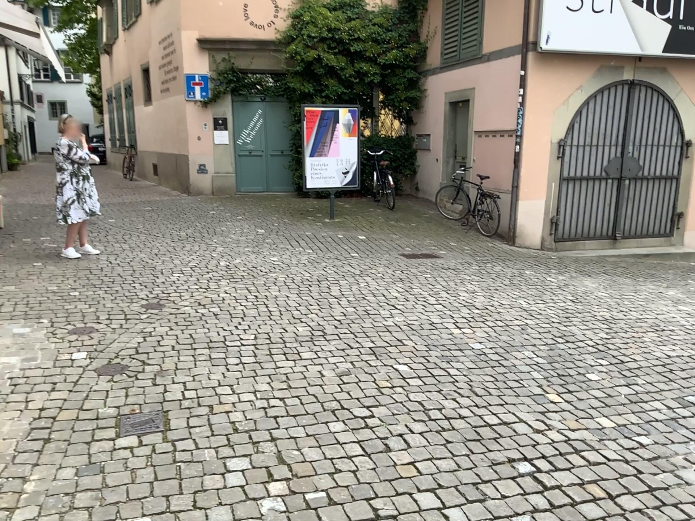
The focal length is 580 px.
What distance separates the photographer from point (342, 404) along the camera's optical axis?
327 centimetres

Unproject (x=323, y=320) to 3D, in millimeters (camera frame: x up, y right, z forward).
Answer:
(-499, -156, 4840)

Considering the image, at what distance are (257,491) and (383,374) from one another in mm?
1485

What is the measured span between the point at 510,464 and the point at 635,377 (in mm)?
1752

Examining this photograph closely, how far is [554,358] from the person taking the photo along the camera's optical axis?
4258mm

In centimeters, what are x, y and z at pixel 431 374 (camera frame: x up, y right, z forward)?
(-75, 59, 379)

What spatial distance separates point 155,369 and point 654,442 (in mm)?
2922

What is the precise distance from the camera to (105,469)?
2.53 meters

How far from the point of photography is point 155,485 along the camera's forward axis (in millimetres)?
2422

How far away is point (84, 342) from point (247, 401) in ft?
5.03

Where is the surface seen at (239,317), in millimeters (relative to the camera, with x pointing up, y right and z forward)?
(-471, -852, 4785)

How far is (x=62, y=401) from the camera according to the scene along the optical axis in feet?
10.3

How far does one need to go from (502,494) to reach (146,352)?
2.50 meters

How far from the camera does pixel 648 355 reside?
14.5 feet

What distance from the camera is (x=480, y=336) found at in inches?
183

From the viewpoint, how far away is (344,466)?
8.65 feet

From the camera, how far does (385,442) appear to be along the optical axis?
2875mm
